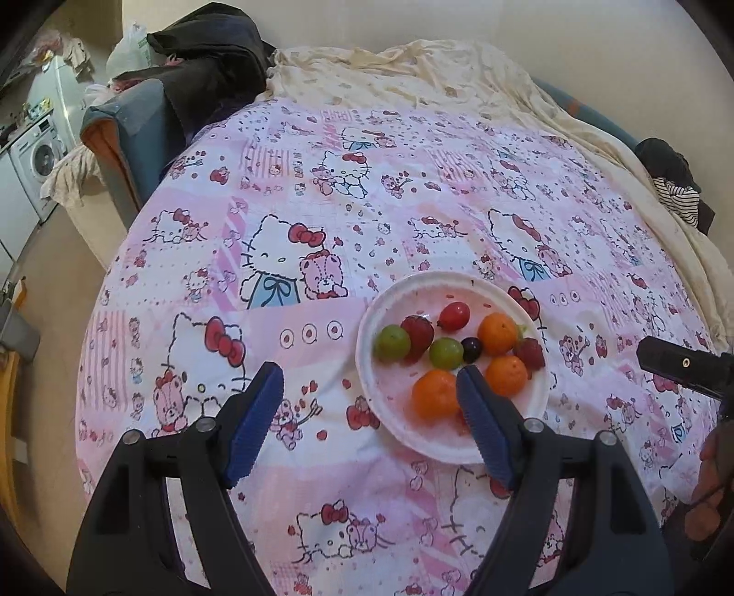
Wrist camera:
Q: Between the spot at pixel (253, 256) and the spot at pixel (498, 212), which is further from where the shot was taken?
A: spot at pixel (498, 212)
Q: What's the camera's distance to the spot at pixel (129, 349)? Measure in inches. Round it. Just the number.
A: 8
Q: For this image, determine the depth of the spot at pixel (324, 151). Measure in inches. Round it. Just the number.
A: 18
